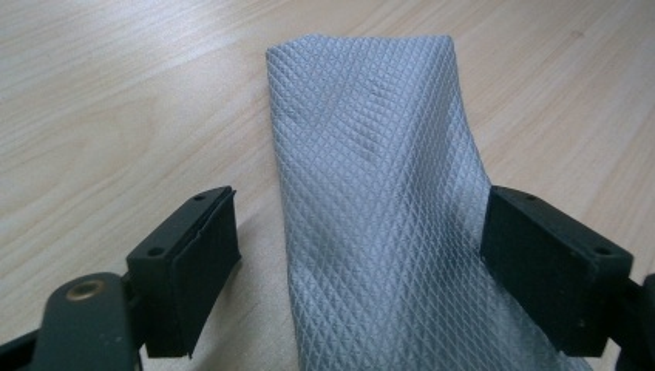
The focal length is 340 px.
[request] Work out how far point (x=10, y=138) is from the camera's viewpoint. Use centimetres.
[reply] About 12.6 centimetres.
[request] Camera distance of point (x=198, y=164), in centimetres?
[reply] About 12.3 centimetres.
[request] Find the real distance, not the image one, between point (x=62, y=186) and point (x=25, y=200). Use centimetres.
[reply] About 1.2 centimetres.
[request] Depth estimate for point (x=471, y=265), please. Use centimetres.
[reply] About 8.9 centimetres.
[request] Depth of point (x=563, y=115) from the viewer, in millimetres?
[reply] About 139 millimetres.
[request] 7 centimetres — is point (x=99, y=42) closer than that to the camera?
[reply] No.
